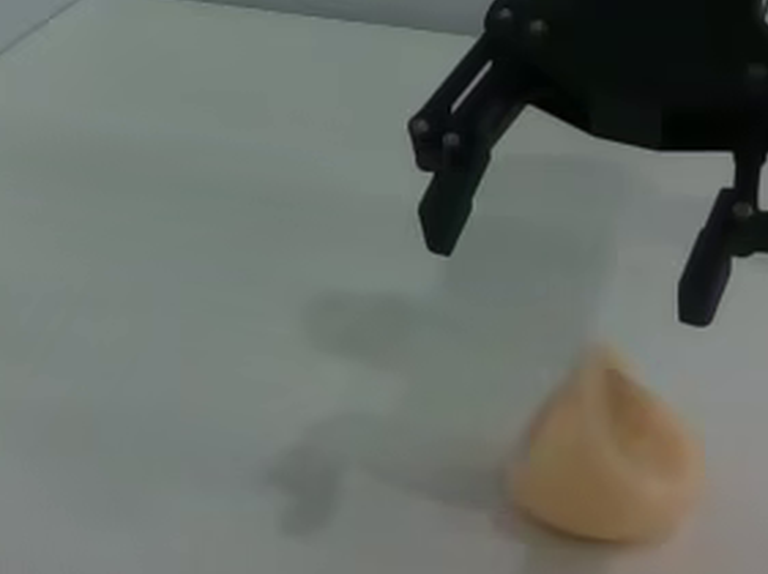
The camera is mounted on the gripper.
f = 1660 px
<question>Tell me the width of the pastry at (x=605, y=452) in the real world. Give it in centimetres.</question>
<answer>5 cm</answer>
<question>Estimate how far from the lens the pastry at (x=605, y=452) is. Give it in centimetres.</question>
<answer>47 cm</answer>
